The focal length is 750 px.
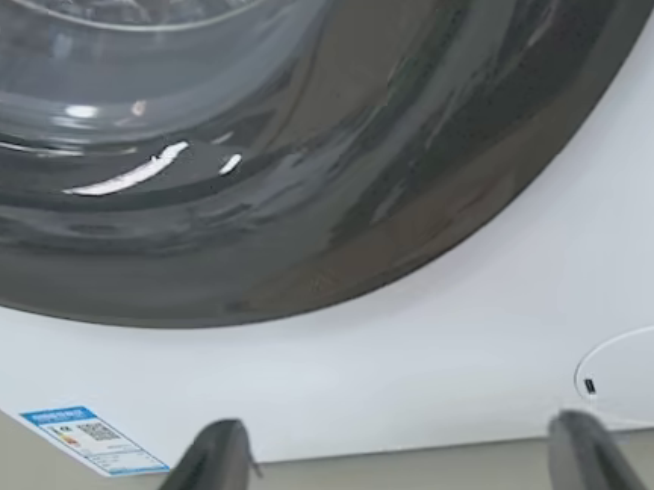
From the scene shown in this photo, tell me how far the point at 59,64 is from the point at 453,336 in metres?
0.225

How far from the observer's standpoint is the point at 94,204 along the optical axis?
33.7 cm

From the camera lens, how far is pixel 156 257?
33.8cm

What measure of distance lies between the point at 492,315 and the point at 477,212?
0.100m

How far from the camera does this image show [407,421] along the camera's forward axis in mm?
455

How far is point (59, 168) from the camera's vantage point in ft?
1.117

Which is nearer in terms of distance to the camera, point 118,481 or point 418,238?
point 418,238

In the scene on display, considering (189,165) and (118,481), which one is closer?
(189,165)

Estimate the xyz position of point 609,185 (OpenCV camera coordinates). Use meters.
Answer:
(0.111, -0.023, 0.284)

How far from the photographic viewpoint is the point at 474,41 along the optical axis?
0.230 meters

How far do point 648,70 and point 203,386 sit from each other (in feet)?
1.060

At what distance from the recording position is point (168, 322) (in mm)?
365

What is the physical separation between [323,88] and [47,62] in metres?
0.136

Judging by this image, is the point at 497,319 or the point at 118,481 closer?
the point at 497,319

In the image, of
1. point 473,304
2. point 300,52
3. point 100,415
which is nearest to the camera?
point 300,52

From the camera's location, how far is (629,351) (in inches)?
14.23

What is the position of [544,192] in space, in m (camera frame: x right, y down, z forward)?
(0.088, -0.020, 0.291)

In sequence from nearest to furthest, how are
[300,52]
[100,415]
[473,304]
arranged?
[300,52] < [473,304] < [100,415]

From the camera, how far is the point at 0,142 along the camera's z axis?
34.5 centimetres

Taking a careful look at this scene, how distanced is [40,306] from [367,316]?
0.165 metres

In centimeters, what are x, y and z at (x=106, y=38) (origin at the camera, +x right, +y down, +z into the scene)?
(-9.0, -8.4, 32.0)

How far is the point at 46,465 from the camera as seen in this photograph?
67.3 centimetres

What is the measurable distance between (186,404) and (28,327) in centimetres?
10.8
